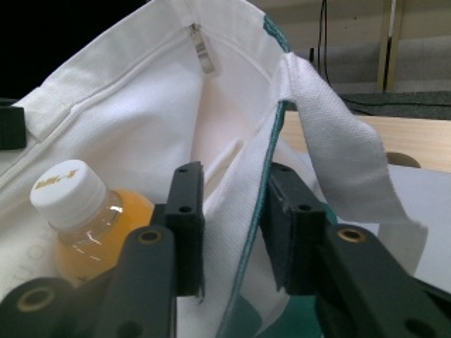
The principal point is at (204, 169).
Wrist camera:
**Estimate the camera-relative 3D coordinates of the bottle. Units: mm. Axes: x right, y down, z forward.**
(-53, 21, 146)

